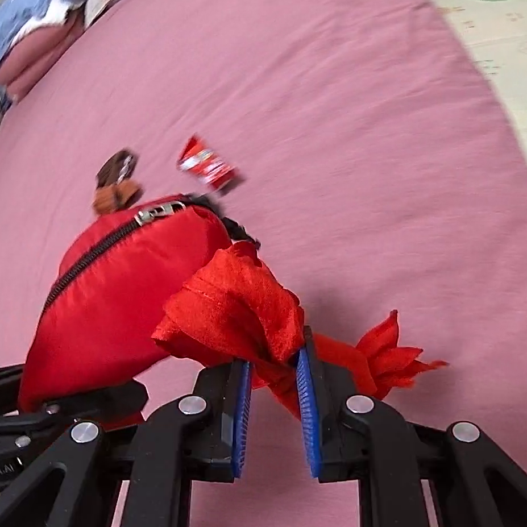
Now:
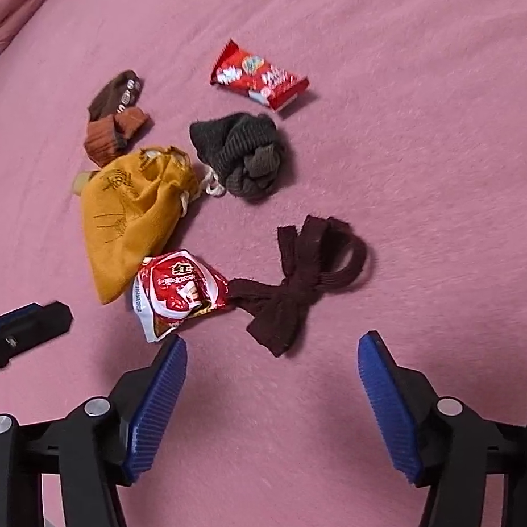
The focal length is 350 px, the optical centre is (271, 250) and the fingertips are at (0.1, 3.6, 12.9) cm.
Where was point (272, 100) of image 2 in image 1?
[214, 182]
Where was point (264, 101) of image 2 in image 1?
[209, 183]
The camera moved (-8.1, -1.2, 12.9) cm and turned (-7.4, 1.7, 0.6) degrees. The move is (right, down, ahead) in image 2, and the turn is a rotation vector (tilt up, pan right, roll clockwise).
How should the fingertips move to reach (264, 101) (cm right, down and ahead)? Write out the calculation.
Match in image 1: (209, 183)
Lens distortion: small
Without the rotation = (209, 183) rotated by (7.4, -1.7, -0.6) degrees = (195, 135)
Shift in x = 195 - 264 = -69 px
Pixels from centre = 195 - 271 = -76 px
Depth = (focal length * move right - pixels from centre * move ahead) / shift = (350 * (-8.1) - (-76) * 12.9) / (-69) = (-2835 - (-980.4)) / (-69) = -1854.6 / (-69) = 26.9 cm
Right of the camera: about -0.6 cm
Down from the camera: about -12.3 cm
Offset = (right, down, depth) - fingertips = (-0.6, -12.3, 26.9) - (0.1, 3.6, 12.9) = (-0.7, -15.9, 14.0) cm
Would closing now pinch that exact spot? no
